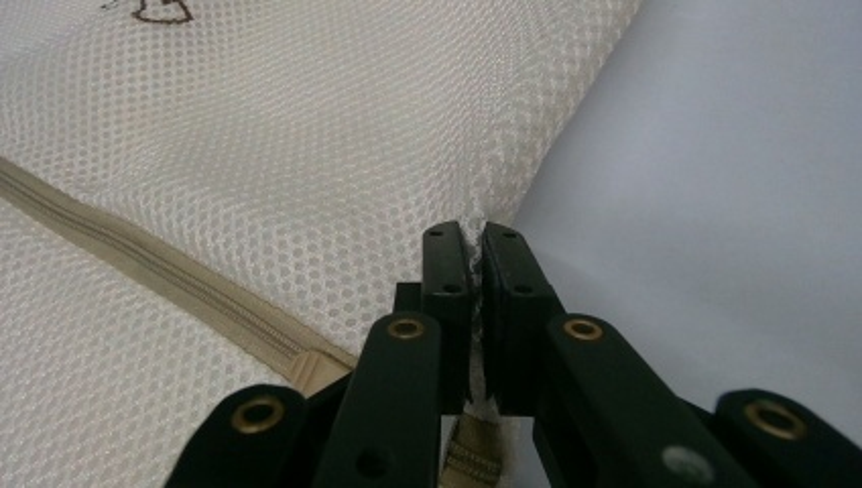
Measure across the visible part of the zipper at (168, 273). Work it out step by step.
Actual size ≈ 1.4 cm
Opposite edges: (157, 291), (182, 253)
Size in the image = sqrt((182 - 157)^2 + (291 - 253)^2) = 45 px
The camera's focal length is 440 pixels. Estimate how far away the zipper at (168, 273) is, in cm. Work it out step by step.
Depth = focal length * actual size / size in the image = 440 * 1.4 / 45 = 13.7 cm
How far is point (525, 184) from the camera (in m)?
0.119
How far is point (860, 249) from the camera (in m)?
0.112
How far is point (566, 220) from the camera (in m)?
0.127
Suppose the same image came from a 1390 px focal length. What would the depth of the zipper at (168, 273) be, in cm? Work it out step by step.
Depth = focal length * actual size / size in the image = 1390 * 1.4 / 45 = 43.2 cm
